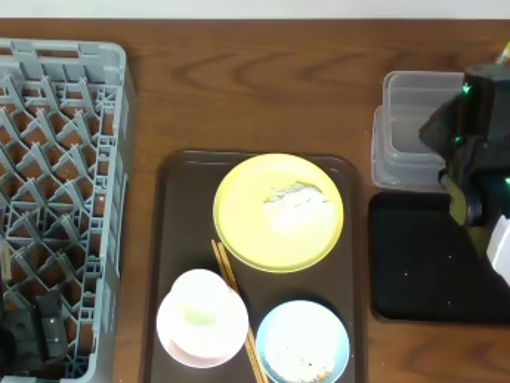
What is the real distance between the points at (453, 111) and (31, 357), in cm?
50.3
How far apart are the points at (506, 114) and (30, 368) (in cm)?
49.1
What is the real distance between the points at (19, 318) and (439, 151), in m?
0.479
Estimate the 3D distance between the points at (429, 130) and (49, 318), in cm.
44.9
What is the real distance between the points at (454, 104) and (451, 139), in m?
0.040
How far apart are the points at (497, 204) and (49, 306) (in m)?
0.412
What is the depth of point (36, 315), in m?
0.634
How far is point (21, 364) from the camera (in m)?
0.649
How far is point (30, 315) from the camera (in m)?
0.628
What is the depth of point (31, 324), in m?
0.631
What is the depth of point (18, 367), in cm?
65.0
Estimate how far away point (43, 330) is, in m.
0.656
